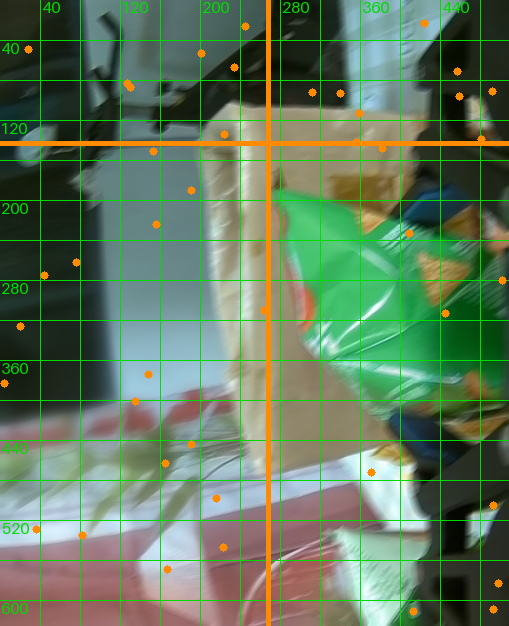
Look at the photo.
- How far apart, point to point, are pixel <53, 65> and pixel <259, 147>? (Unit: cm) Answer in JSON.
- {"answer_cm": 159.6}
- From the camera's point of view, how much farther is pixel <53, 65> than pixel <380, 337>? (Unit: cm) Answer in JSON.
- {"answer_cm": 115.9}
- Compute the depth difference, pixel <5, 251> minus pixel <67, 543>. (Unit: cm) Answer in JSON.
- {"answer_cm": 97.7}
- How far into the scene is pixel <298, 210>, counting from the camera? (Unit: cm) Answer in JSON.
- {"answer_cm": 12.9}
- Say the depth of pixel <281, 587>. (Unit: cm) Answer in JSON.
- {"answer_cm": 54.4}
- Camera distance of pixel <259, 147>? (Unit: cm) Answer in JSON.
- {"answer_cm": 23.5}
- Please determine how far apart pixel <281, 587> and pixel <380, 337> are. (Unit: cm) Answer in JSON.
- {"answer_cm": 61.3}
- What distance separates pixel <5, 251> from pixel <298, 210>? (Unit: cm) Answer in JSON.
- {"answer_cm": 188.1}
